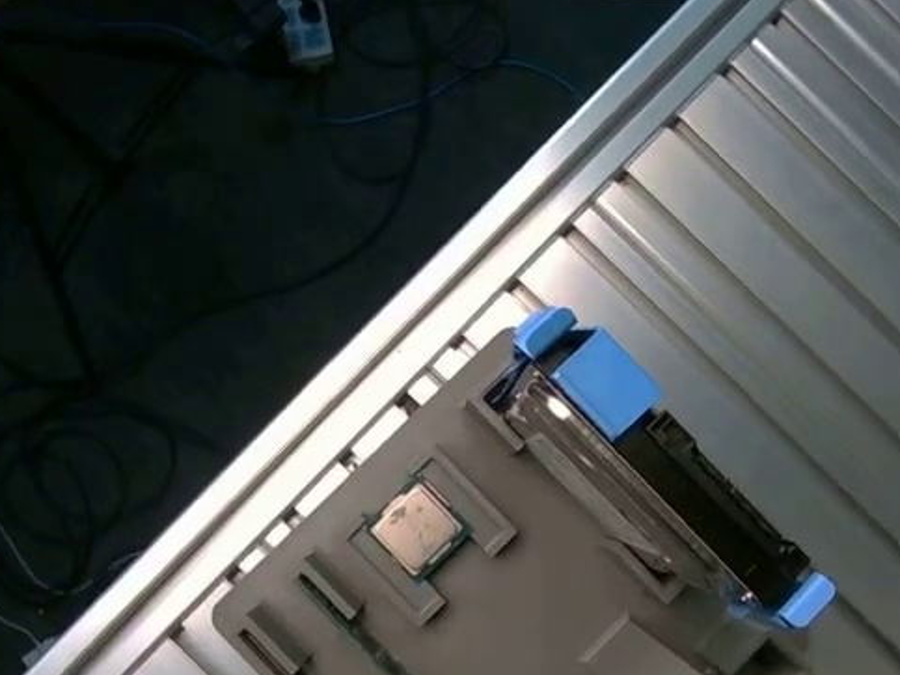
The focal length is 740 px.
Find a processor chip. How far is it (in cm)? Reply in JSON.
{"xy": [416, 528], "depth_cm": 34.5}
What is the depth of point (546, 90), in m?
1.198
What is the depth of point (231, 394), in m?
1.168
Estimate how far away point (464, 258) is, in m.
0.371
